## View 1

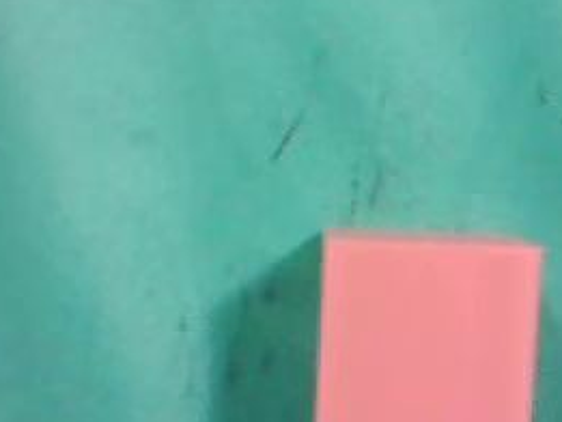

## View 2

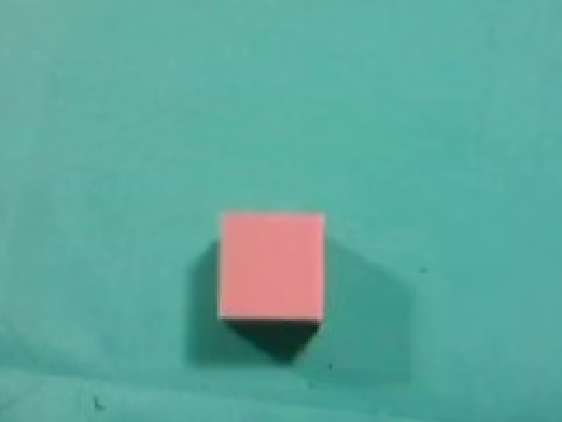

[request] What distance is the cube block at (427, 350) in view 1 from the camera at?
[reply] 14.8 cm or so.
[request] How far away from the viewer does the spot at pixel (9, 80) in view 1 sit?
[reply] About 18.1 cm.
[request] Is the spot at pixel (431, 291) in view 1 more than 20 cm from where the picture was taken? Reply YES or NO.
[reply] NO
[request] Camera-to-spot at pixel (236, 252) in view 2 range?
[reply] Around 30.6 cm.
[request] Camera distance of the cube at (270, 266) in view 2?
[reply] Estimated at 30.5 cm.
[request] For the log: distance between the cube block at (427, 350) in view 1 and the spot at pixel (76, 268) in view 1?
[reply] Close to 6.5 cm.
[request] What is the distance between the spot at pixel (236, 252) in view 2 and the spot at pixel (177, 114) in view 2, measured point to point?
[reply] It comes to 6.1 cm.
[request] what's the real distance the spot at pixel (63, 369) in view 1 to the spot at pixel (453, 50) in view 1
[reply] Just about 8.5 cm.
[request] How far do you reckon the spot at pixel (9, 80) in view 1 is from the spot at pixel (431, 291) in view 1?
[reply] Best guess: 8.2 cm.
